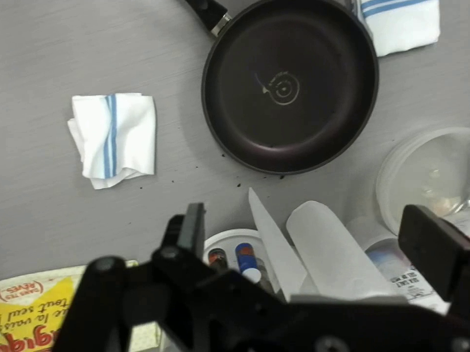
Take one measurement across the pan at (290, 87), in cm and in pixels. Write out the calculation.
Actual size ≈ 29.2 cm
Opposite edges: (201, 87), (377, 87)
Apparent size = 377 − 201 = 176 px
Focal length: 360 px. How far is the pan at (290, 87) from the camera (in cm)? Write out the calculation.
Depth = focal length × actual size ÷ apparent size = 360 × 29.2 ÷ 176 = 59.7 cm
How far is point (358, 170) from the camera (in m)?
0.748
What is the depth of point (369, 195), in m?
0.775
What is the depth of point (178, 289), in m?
0.102
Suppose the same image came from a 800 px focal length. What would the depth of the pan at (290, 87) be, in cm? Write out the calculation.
Depth = focal length × actual size ÷ apparent size = 800 × 29.2 ÷ 176 = 132.7 cm
